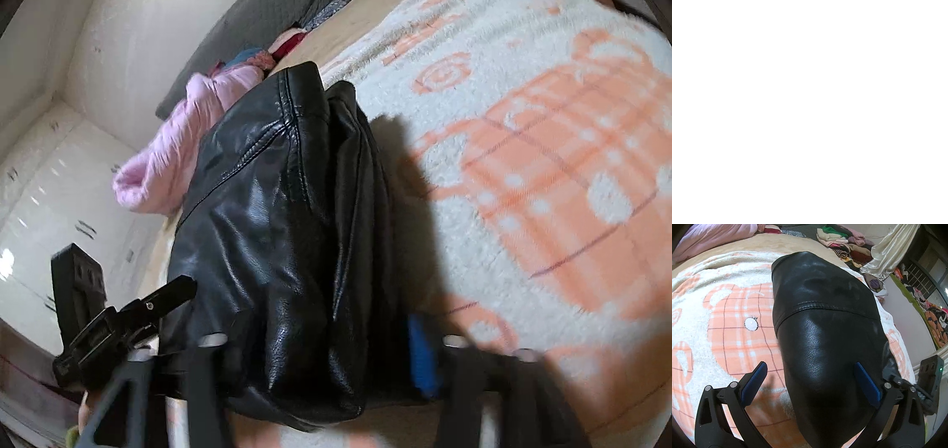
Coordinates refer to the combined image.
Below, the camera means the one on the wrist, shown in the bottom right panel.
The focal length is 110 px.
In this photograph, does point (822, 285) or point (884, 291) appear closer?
point (822, 285)

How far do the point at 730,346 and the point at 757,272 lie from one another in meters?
0.228

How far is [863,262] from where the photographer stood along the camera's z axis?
128.1 centimetres

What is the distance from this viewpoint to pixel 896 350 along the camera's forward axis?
0.297 meters

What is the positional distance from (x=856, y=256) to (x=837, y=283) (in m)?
1.659

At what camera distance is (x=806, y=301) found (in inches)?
4.08

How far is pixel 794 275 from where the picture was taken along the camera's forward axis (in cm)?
12.3

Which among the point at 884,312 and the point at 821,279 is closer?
the point at 821,279

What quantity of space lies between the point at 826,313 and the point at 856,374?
0.071 m

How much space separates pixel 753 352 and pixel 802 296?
0.111 metres

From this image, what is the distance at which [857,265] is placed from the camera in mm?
1260

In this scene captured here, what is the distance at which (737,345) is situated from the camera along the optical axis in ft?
0.457

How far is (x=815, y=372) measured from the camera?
89 millimetres

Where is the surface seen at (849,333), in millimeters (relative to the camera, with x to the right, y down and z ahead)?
(42, 0, 109)

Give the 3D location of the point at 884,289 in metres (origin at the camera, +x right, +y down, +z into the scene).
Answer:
(1.074, -0.648, 1.152)

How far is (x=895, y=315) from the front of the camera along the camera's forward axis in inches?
49.52

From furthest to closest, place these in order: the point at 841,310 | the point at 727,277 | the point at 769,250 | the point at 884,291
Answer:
the point at 884,291
the point at 769,250
the point at 727,277
the point at 841,310

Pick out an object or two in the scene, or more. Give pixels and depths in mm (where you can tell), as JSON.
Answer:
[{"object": "cream satin curtain", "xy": [894, 249]}, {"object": "black leather jacket", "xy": [824, 320], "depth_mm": 101}, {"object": "pink quilt", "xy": [715, 239]}]
